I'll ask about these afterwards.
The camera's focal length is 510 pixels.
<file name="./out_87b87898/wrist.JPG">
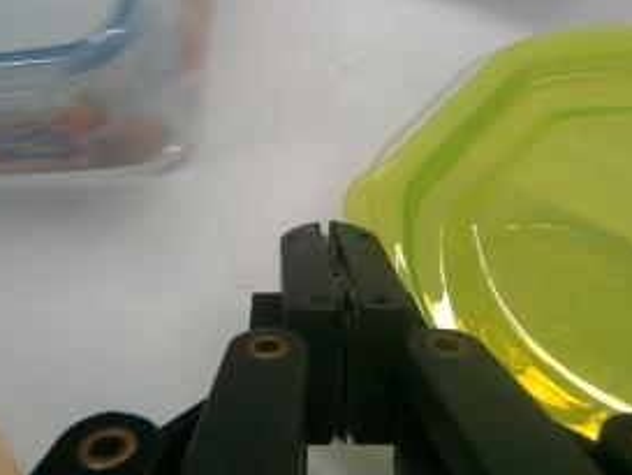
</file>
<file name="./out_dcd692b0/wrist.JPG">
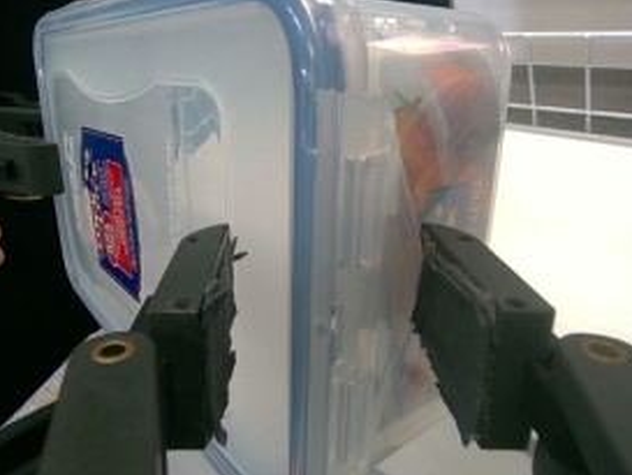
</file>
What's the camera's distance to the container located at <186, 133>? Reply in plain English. The distance from the camera to the container located at <186, 133> is 143 millimeters.
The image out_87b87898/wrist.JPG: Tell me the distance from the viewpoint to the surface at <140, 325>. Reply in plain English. The camera is separated from the surface at <140, 325> by 169 millimeters.
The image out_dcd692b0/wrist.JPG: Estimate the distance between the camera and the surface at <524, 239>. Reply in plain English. The surface at <524, 239> has a depth from the camera of 479 millimeters.
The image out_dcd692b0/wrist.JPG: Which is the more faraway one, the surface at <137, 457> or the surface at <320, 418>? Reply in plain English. When the surface at <137, 457> and the surface at <320, 418> are compared by camera distance, the farther is the surface at <320, 418>.
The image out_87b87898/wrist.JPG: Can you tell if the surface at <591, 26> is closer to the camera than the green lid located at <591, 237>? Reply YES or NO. NO
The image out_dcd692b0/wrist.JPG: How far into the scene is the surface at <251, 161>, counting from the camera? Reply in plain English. The depth at the surface at <251, 161> is 108 millimeters.
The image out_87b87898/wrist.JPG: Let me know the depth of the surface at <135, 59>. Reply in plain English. Looking through the camera, the surface at <135, 59> is about 142 millimeters away.
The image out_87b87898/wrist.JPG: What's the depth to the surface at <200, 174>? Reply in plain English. Along the camera's viewing axis, the surface at <200, 174> is 190 millimeters out.
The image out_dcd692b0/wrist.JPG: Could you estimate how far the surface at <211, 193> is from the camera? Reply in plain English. Seen from the camera, the surface at <211, 193> lies at a depth of 138 millimeters.
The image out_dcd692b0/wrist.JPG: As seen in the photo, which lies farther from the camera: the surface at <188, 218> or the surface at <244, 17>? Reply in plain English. Comparing the surface at <244, 17> and the surface at <188, 218>, the more distant object is the surface at <188, 218>.
